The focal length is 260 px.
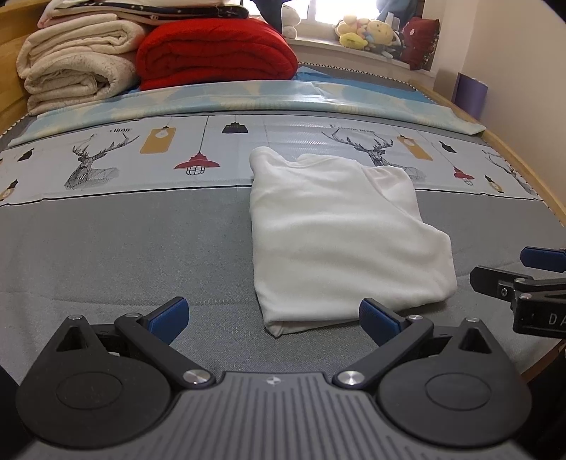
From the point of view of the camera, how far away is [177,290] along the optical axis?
26.3 cm

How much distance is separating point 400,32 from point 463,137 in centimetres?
105.6

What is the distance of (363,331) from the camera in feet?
0.80

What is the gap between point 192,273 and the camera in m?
0.28

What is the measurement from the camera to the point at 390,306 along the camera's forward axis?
0.796ft

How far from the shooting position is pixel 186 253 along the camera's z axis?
298mm

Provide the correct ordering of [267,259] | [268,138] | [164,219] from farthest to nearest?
[268,138] → [164,219] → [267,259]

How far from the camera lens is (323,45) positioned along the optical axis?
1.10 metres

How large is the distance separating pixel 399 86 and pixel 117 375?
1549 mm

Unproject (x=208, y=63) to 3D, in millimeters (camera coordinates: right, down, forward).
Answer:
(-227, -579, 727)

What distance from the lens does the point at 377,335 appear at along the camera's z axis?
0.382ft

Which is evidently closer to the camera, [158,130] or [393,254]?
[393,254]

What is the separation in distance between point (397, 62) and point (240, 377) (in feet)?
5.47

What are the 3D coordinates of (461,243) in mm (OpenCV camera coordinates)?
(300, 12, 349)

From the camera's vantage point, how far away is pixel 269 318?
0.23 m

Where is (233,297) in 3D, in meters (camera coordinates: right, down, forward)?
(-0.043, 0.063, 0.264)

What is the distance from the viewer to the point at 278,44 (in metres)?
0.71

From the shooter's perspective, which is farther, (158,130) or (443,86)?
(443,86)

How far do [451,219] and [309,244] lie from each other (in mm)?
303

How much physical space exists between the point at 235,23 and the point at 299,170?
2.351 ft

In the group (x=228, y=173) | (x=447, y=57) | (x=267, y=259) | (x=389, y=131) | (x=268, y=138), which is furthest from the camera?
(x=447, y=57)

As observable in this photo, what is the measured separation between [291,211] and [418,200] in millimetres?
266

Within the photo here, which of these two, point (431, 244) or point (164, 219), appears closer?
point (431, 244)
